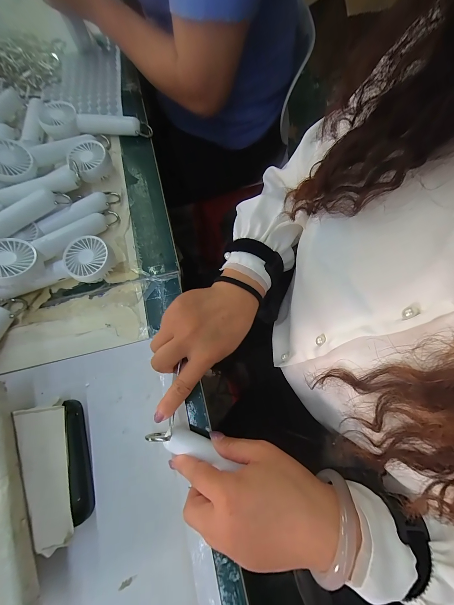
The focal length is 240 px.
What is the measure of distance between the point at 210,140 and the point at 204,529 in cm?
64.6

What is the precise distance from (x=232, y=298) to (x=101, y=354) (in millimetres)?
175

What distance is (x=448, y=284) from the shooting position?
147 mm

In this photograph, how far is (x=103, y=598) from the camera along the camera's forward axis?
0.738 feet

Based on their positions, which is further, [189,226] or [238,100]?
[189,226]

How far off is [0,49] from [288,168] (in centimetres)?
57.1

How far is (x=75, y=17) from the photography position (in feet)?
1.29

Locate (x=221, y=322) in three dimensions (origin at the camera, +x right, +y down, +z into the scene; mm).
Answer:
(-6, 20, 236)

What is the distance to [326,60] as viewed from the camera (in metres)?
1.11

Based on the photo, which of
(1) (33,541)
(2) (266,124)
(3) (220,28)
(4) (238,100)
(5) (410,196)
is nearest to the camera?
(5) (410,196)

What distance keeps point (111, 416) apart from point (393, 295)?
11.77 inches

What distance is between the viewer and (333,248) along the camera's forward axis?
208 mm

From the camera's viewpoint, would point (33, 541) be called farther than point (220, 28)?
No

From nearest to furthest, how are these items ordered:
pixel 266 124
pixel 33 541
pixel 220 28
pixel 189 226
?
pixel 33 541 < pixel 220 28 < pixel 266 124 < pixel 189 226

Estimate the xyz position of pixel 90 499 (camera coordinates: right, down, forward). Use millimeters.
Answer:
(-136, 196, 242)

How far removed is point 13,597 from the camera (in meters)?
0.19

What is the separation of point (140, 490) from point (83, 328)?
0.19 metres

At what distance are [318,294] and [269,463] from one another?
151 mm

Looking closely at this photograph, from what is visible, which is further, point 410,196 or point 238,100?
point 238,100

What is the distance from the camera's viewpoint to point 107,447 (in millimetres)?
261

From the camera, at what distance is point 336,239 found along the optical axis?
20.8cm

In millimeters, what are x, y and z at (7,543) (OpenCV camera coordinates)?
(-177, 195, 196)

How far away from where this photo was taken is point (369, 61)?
1.22 m
